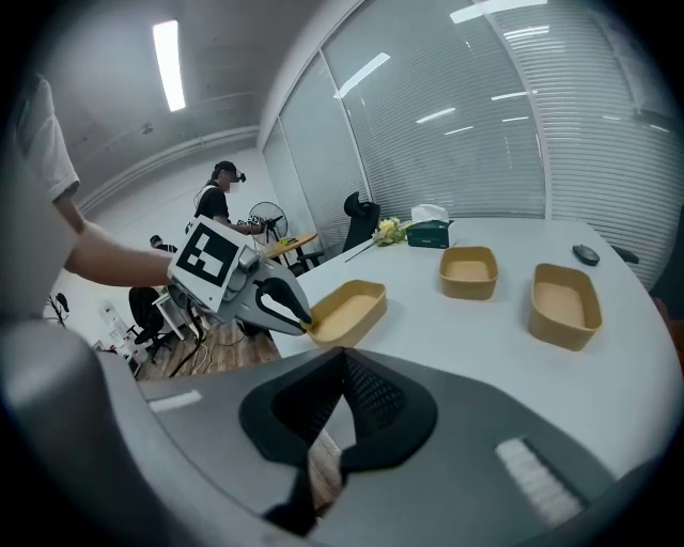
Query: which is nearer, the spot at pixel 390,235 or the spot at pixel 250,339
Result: the spot at pixel 390,235
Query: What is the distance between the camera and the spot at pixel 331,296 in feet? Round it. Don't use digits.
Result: one foot
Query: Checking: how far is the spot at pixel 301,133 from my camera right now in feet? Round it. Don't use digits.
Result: five feet
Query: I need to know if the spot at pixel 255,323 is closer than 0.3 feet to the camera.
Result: no
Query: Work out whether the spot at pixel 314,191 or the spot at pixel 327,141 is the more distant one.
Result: the spot at pixel 314,191
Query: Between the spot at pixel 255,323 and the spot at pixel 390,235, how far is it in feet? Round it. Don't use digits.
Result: two feet
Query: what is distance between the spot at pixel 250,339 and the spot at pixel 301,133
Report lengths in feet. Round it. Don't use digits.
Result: eight feet
